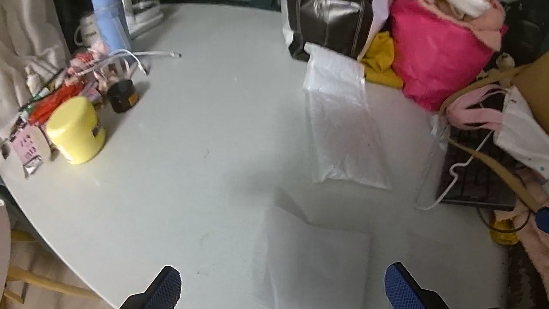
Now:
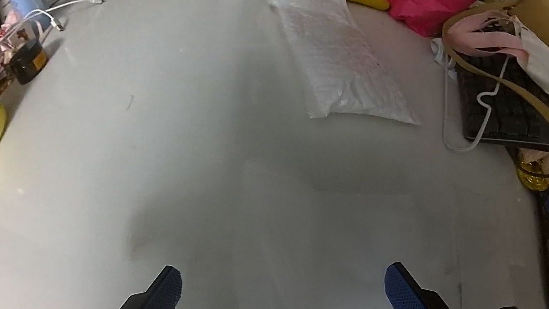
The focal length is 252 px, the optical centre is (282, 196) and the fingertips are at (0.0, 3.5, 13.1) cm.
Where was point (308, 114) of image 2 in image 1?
[312, 178]
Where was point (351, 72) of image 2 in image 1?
[344, 152]
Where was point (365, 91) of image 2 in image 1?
[351, 166]
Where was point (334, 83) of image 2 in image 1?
[330, 160]
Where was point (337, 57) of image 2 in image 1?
[339, 139]
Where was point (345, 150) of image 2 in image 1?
[332, 202]
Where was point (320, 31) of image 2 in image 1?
[335, 115]
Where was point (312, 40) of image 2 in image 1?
[326, 123]
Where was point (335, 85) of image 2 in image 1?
[330, 162]
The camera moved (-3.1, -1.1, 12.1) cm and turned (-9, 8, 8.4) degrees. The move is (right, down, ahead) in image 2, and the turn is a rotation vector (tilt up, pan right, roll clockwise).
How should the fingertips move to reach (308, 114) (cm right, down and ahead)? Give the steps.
Same point in image 1: (312, 178)
Lens distortion: small
Without the rotation = (312, 178) rotated by (9, -8, -8.4) degrees = (271, 136)
Shift in x = 271 − 308 = -37 px
Pixels from centre = 271 − 282 = -11 px
Depth = (focal length × move right − pixels from centre × move ahead) ÷ shift = (252 × (-3.1) − (-11) × 12.1) ÷ (-37) = (-781.2 − (-133.1)) ÷ (-37) = -648.1 ÷ (-37) = 17.5 cm
Right of the camera ≈ 1.9 cm
Down from the camera ≈ -5.9 cm
Offset = (right, down, depth) − fingertips = (1.9, -5.9, 17.5) − (0.0, 3.5, 13.1) = (1.9, -9.4, 4.4) cm
Between the fingers? no
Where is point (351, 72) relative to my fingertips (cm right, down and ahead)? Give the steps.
Same point in image 1: (344, 152)
Lens distortion: too large to triangulate
Depth ≈ 17.3 cm
Right of the camera ≈ 5.4 cm
Down from the camera ≈ -9.6 cm
Offset = (right, down, depth) − fingertips = (5.4, -9.6, 17.3) − (0.0, 3.5, 13.1) = (5.4, -13.1, 4.2) cm
Between the fingers? no
